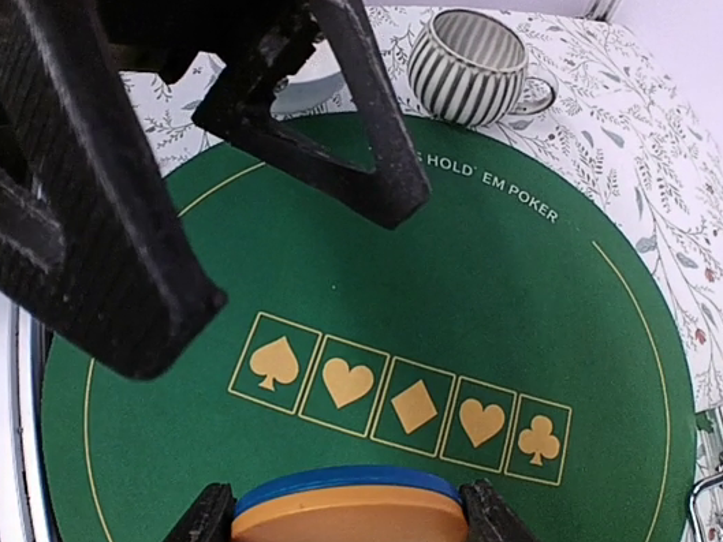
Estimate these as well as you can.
The camera sees the point at [667, 18] at a depth of 19.1 inches.
The distance between the camera and the point at [563, 94] comes out to 17.5 inches.
Between the point at [513, 524] and the point at [403, 391], the one more in the foreground is the point at [513, 524].
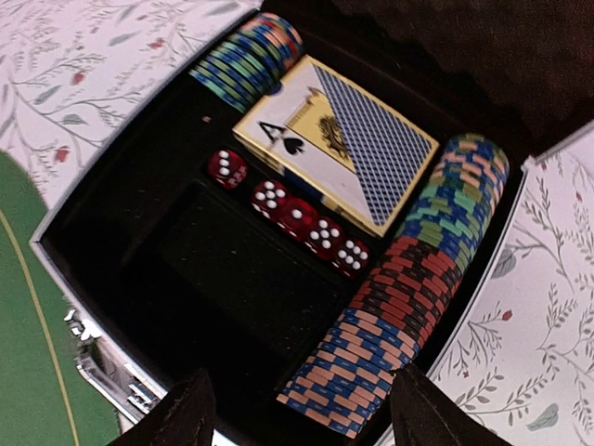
The camera sees the point at [381, 69] at a depth of 6.0 inches.
The distance between the camera and the point at [117, 422] comes out to 5.3 inches.
Between the point at [268, 20] and the point at [453, 183], the one more in the foreground is the point at [453, 183].
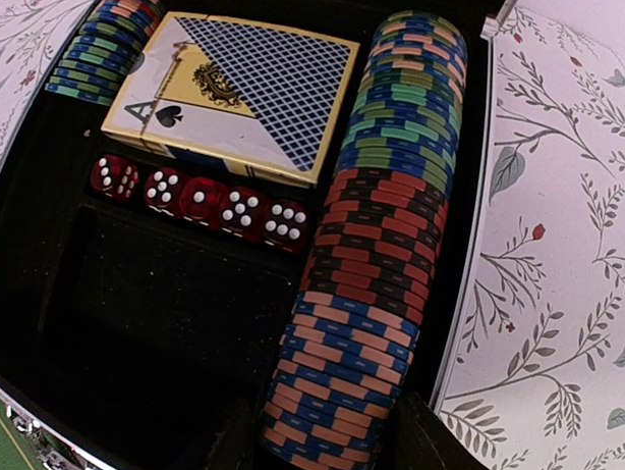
The camera sees the point at [403, 202] at a depth of 3.6 inches.
The distance between the camera and the point at [524, 429] comes out to 4.5 inches.
Between the point at [295, 238] and the point at [338, 352], the one more in the foreground is the point at [338, 352].
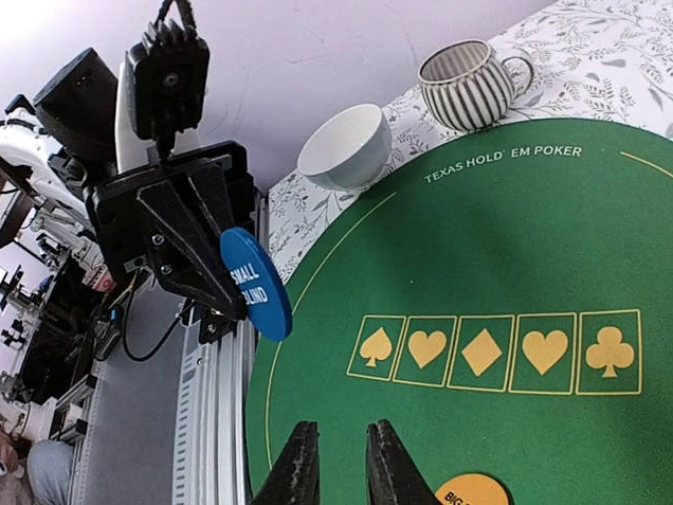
The camera sees the point at [285, 253] at a depth of 17.9 inches.
The distance between the camera and the point at [396, 38] comes out to 19.9 inches.
Between the point at [185, 371] and the point at [289, 355], the one more in the foreground is the point at [289, 355].
